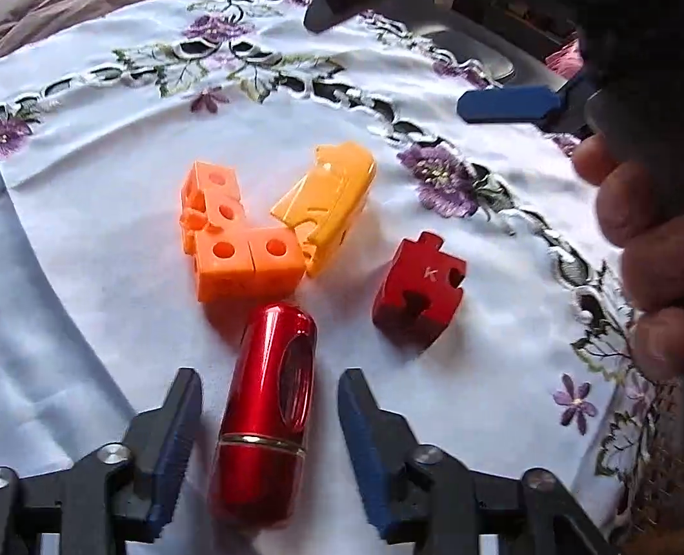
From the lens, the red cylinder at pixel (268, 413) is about 10.6 cm away.
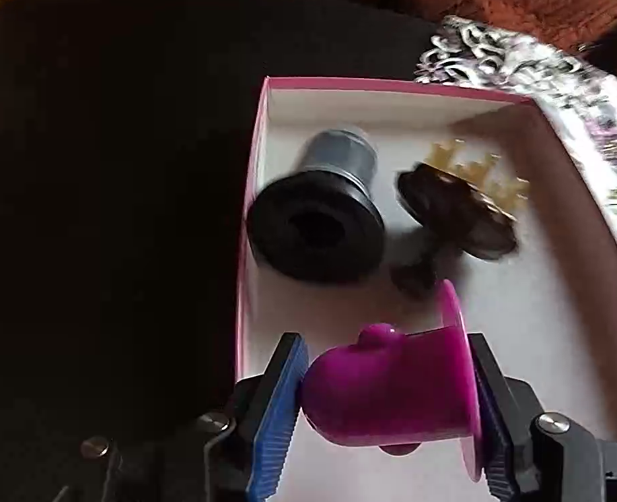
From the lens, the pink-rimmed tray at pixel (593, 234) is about 19.2 cm away.
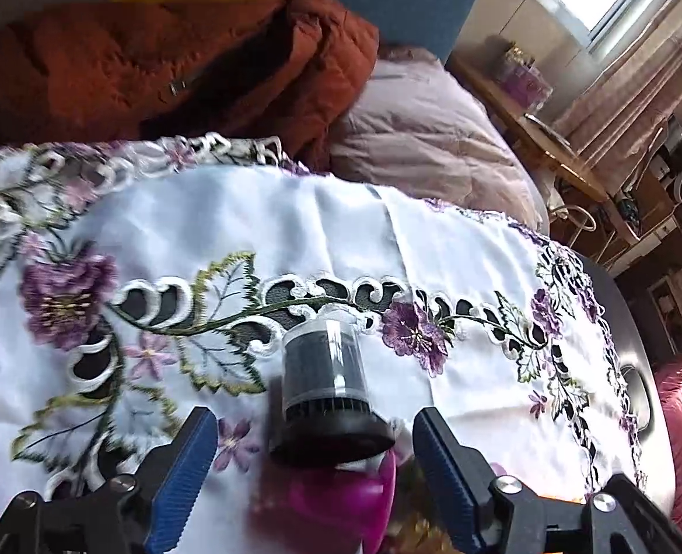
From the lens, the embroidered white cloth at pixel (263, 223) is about 24.8 cm away.
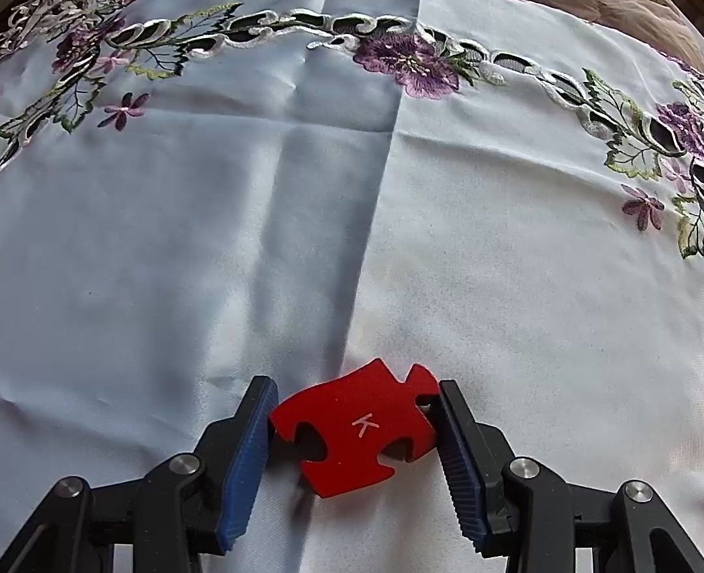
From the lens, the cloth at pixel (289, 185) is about 15.4 cm away.
